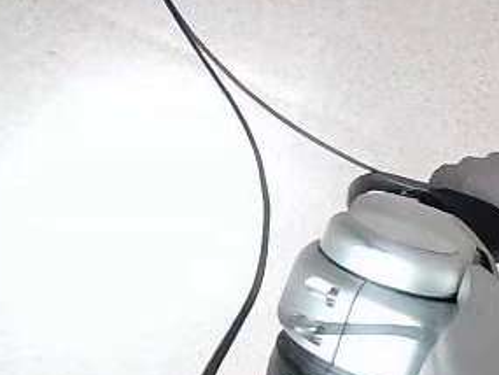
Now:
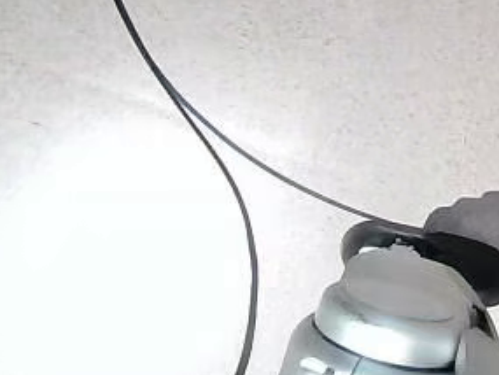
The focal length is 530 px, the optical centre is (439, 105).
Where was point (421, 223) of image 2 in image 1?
[426, 178]
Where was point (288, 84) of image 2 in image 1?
[302, 32]
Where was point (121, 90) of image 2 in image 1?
[137, 26]
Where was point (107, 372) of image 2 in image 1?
[112, 299]
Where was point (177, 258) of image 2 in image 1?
[185, 195]
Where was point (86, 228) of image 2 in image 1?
[97, 159]
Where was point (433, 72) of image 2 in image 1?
[449, 30]
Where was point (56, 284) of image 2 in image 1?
[66, 212]
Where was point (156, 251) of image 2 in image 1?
[165, 186]
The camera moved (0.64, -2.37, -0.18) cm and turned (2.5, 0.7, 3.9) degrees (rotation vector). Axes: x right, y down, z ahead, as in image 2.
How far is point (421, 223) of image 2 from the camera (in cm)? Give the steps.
In image 1: (426, 178)
Lens distortion: small
Corrected for the turn = (426, 178) rotated by (-2.5, -0.7, -3.9) degrees = (425, 203)
Shift in y = 203 - 223 = -20 px
Pixels from centre = 203 - 105 = 98 px
Depth = (focal length × move down - pixels from centre × move ahead) / shift = (530 × (-2.37) - 98 × (-0.18)) / (-20) = (-1256.1 - (-17.64)) / (-20) = -1238.46 / (-20) = 61.9 cm
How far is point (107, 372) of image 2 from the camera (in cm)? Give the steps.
In image 1: (112, 299)
Lens distortion: too large to triangulate
Depth ≈ 56.4 cm
